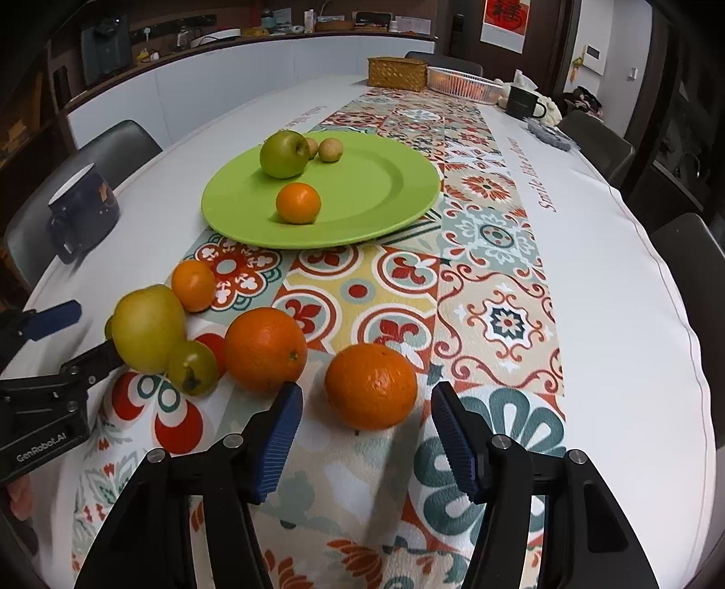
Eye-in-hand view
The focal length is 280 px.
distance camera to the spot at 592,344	159 millimetres
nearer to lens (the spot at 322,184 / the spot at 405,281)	The spot at 405,281
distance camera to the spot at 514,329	163 millimetres
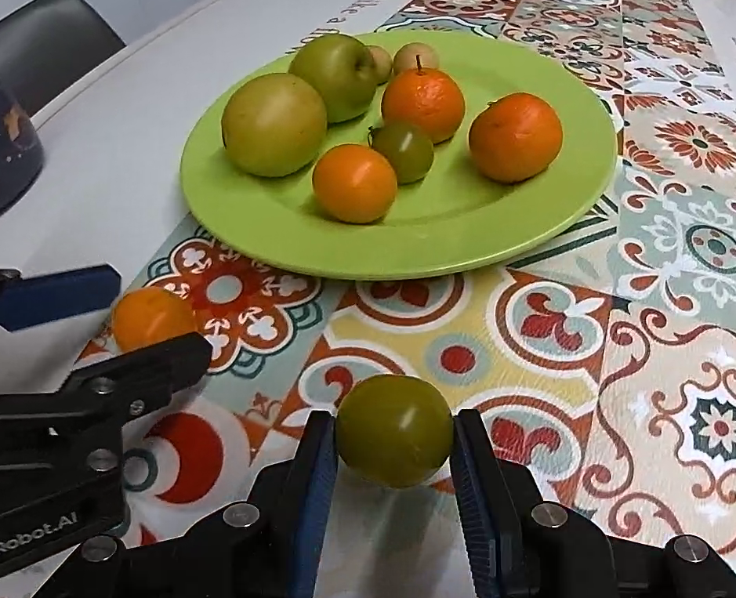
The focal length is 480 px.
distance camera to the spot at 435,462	110 millimetres
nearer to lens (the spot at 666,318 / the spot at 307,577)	The spot at 307,577
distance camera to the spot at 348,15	390 millimetres
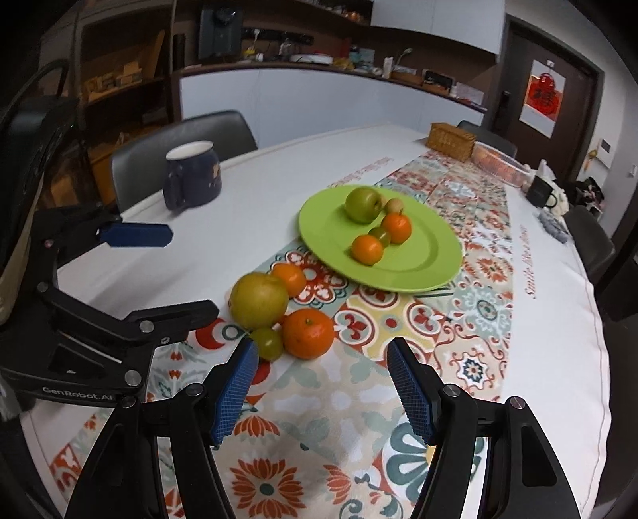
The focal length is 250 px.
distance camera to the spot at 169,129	390 millimetres
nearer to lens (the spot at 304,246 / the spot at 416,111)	The spot at 304,246
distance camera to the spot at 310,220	302 millimetres
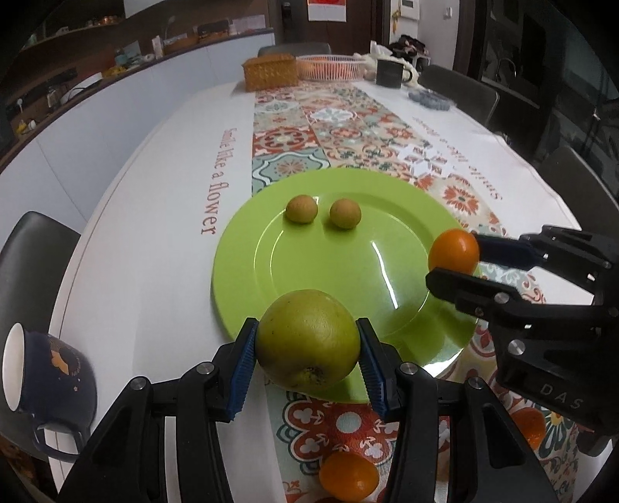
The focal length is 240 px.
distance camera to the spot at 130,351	155 millimetres
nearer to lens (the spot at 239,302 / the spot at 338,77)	The spot at 239,302
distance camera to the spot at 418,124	380 millimetres
